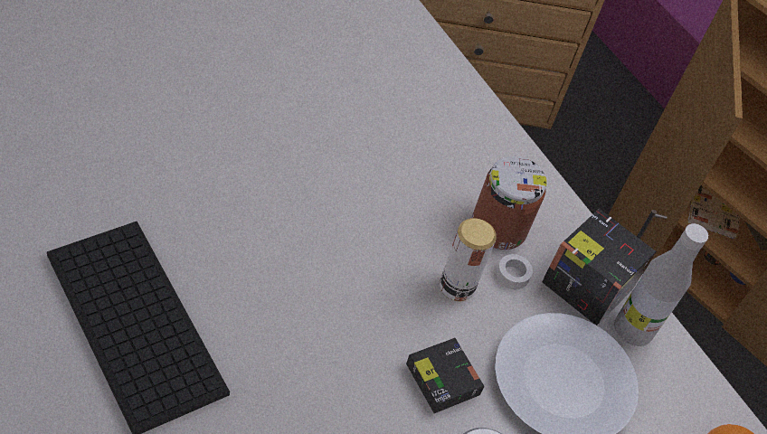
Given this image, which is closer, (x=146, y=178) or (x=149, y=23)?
(x=146, y=178)

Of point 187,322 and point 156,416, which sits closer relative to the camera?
point 156,416

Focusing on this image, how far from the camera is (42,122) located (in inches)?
60.69

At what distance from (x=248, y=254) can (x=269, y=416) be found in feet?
0.84

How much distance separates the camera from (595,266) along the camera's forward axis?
1412mm

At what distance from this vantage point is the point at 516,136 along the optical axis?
168.1 centimetres

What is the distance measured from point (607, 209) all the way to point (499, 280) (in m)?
1.34

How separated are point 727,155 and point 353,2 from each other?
1.13 meters

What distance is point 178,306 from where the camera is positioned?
136.5 cm

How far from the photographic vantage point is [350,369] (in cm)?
136.3

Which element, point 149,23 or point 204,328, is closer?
point 204,328

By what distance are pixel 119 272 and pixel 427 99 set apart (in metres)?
0.60

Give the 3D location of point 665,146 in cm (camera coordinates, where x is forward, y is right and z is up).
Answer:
(229.3, 63.4, 16.0)

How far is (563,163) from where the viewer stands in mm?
2834

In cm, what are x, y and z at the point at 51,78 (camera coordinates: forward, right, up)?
(159.9, -52.2, 21.8)

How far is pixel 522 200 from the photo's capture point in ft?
4.71

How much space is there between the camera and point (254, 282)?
142.4 centimetres
